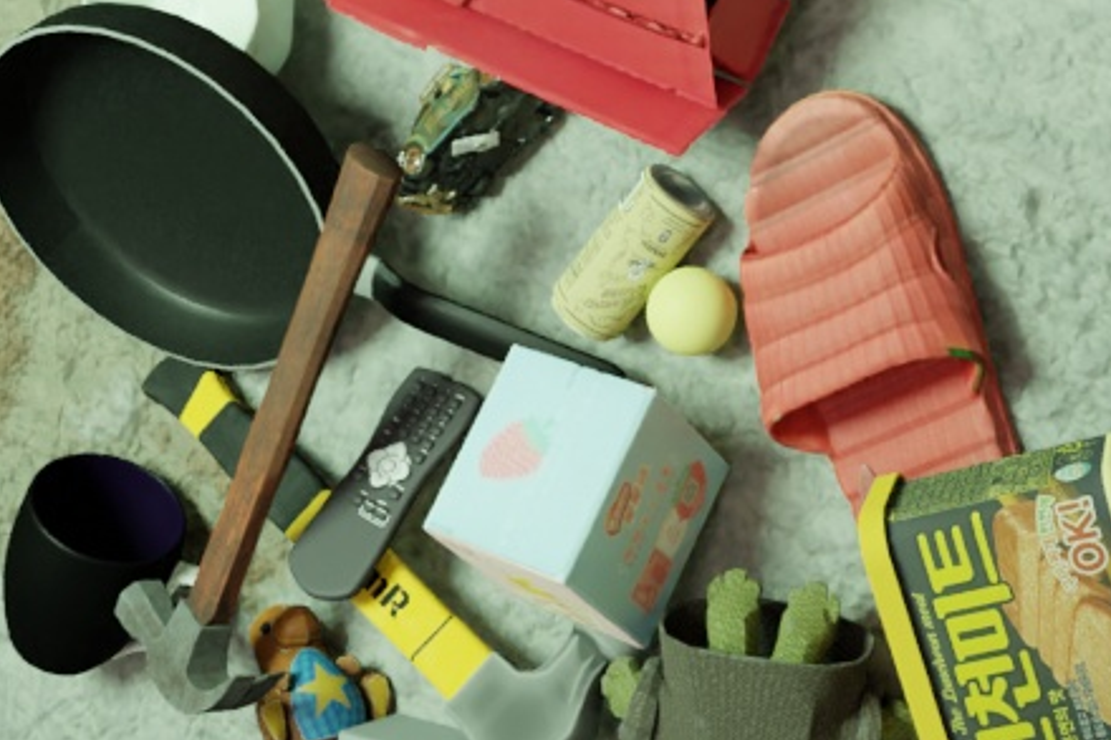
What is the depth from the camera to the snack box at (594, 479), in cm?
101.7
